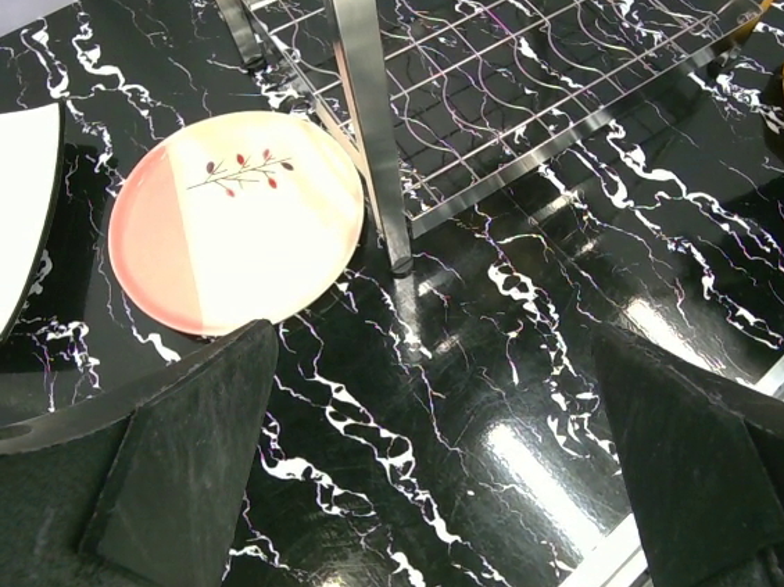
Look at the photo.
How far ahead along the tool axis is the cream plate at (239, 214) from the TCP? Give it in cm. It's 24.6 centimeters.
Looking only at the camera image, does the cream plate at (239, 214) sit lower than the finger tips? No.
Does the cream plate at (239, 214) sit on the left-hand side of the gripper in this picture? yes
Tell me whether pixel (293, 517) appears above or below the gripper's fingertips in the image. Pixel (293, 517) appears below the gripper's fingertips in the image.
